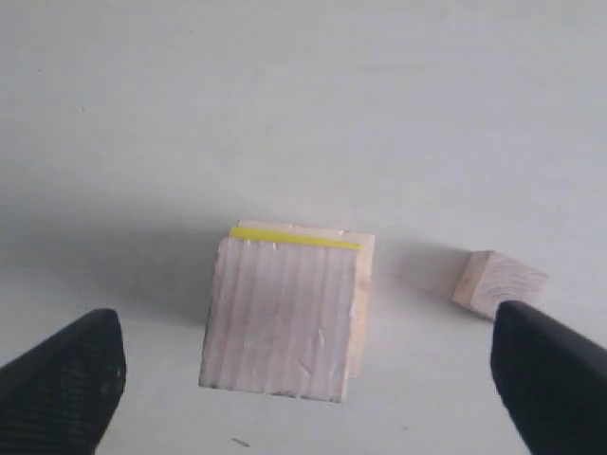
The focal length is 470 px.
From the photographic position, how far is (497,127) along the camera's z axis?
0.353m

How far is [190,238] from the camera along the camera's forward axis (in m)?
0.354

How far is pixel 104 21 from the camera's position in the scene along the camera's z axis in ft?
1.228

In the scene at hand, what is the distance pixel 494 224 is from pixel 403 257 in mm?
71

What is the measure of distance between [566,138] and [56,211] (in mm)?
387

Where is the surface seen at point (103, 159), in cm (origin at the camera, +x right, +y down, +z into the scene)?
(-15.3, -3.9, 36.3)

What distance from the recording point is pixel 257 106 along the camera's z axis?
0.364 meters

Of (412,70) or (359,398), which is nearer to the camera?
(359,398)

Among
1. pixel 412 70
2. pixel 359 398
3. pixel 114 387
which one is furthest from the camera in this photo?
pixel 412 70

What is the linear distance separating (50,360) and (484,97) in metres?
0.344

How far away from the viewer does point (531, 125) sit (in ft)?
1.154

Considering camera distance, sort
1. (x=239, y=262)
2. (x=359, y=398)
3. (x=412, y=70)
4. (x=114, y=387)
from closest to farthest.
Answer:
(x=114, y=387) → (x=239, y=262) → (x=359, y=398) → (x=412, y=70)

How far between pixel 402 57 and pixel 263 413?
287 mm

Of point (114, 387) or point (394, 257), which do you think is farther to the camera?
point (394, 257)

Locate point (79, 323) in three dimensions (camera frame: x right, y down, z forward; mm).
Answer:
(-51, 26, 107)

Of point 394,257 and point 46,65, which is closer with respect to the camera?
point 394,257

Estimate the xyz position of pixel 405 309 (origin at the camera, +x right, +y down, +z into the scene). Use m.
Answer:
(0.076, 0.073, 0.344)

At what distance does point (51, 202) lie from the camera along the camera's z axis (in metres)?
0.361

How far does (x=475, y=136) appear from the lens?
0.354 m

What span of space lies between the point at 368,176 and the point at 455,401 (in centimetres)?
17.3

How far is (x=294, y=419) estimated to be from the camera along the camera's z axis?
13.34 inches

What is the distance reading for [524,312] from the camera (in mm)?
108

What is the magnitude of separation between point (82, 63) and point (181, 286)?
0.193 m
